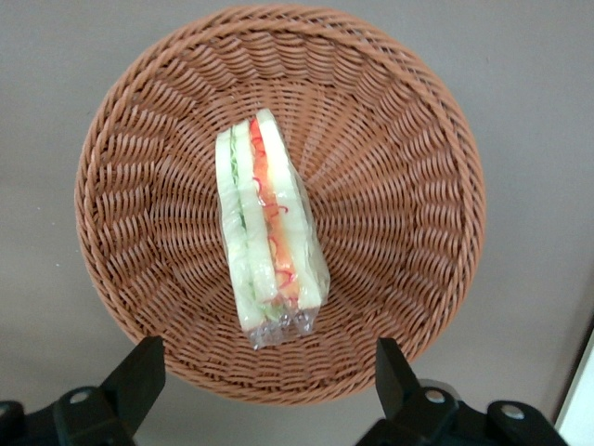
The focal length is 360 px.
**Before grasping the round reddish-brown wicker basket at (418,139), should you move the gripper right?**
Yep

**to point at the sandwich how must the gripper move in left right and up down
Answer in millimetres. Reply in plain English.**
5 mm left and 37 mm up, roughly.

**From the fingertips, how far forward (along the gripper axis) is the sandwich? Answer in millimetres. Reply in plain English.**
About 49 mm along the axis.

**How far ahead, along the approach direction, is the round reddish-brown wicker basket from the gripper fingers? Answer in millimetres. Reply in plain English.**
Still 116 mm.

